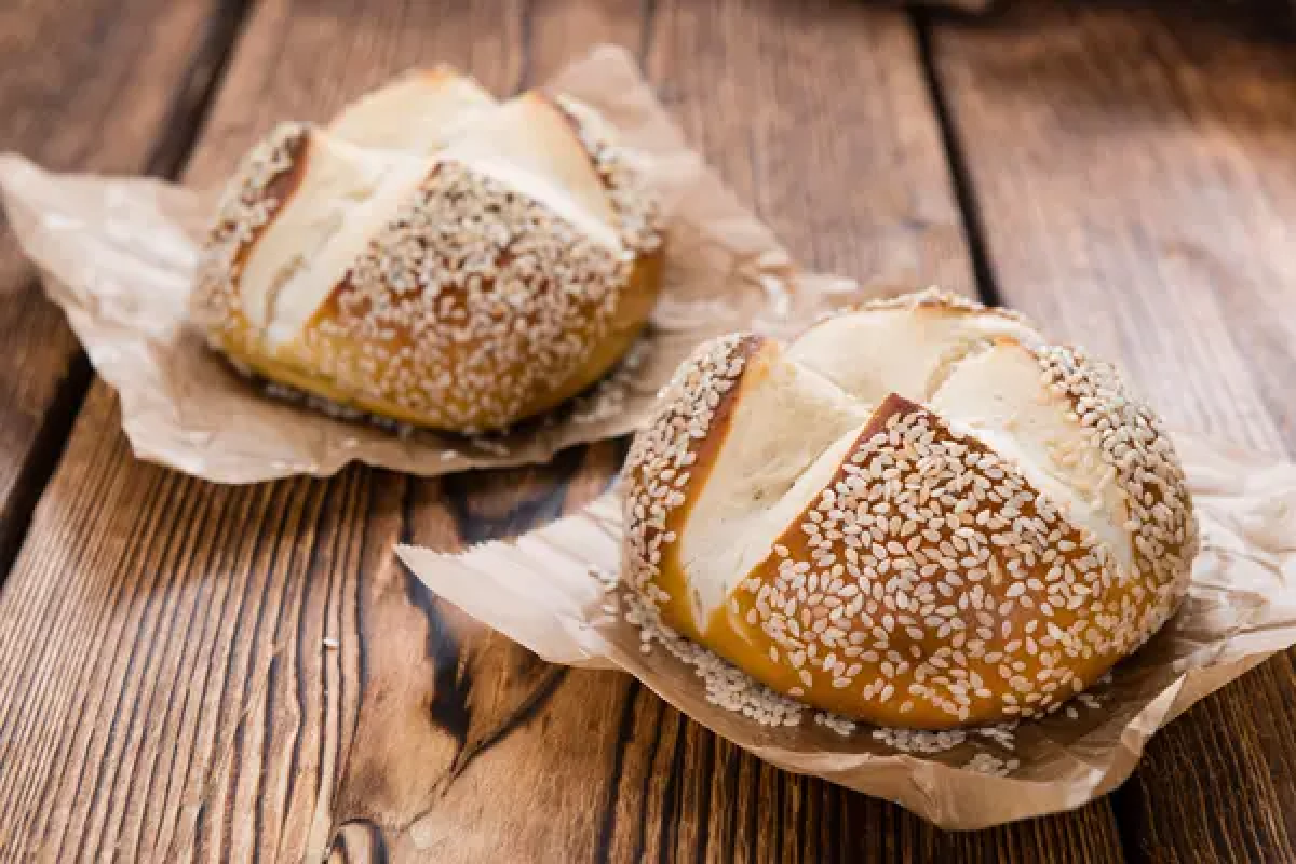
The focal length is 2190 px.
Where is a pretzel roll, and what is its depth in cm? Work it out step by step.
Position in the image: (908, 513)
Opposite edges: (627, 491), (1193, 538)
Apparent span = sqrt((1193 - 627)^2 + (538 - 491)^2) = 568 px
Actual span: about 9.2 cm
Depth = focal length * actual span / apparent span = 2190 * 9.2 / 568 = 35.5 cm
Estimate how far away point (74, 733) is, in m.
0.36
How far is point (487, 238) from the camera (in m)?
0.42
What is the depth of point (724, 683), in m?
0.36
